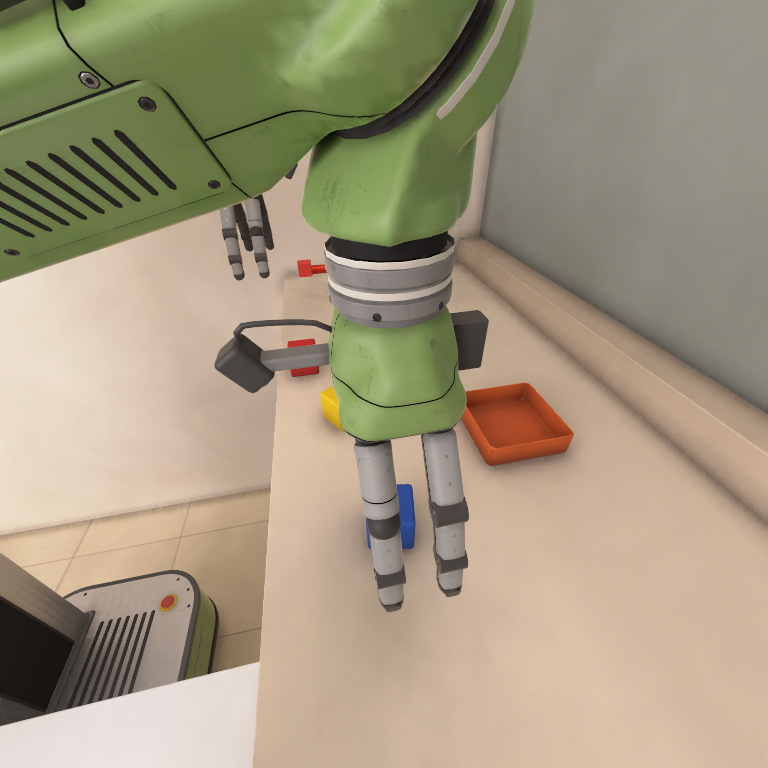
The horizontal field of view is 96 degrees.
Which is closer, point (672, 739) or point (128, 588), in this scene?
point (672, 739)

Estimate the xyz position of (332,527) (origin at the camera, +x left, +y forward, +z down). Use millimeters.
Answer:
(59, 393, 164)

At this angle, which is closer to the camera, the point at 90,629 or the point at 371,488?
the point at 371,488

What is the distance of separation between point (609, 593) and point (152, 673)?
110.0 centimetres

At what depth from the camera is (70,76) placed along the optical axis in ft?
0.28

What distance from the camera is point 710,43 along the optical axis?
43.1 centimetres

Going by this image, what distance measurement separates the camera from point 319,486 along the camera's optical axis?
43.7 centimetres

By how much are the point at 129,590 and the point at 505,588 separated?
1.19 m

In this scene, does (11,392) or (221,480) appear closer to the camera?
(11,392)

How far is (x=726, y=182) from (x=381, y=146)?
0.57 meters

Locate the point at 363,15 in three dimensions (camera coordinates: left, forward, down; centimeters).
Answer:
(0.5, 8.1, -8.7)

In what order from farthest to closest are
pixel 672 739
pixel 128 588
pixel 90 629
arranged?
pixel 128 588 → pixel 90 629 → pixel 672 739

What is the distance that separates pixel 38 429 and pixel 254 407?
0.71 metres

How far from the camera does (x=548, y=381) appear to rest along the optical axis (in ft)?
1.97

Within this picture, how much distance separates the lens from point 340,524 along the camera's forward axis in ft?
1.30

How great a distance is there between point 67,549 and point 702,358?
2.07 meters

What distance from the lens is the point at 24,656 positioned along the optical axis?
77.0 centimetres

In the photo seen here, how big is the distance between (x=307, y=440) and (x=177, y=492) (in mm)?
1331

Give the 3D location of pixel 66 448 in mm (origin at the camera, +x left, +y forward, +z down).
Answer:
(1155, 1252, 235)

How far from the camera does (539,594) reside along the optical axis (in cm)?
33.4

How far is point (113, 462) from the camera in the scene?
52.47 inches

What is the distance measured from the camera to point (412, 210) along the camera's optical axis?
0.12 m

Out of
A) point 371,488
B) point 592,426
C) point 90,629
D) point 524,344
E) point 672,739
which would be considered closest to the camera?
point 371,488
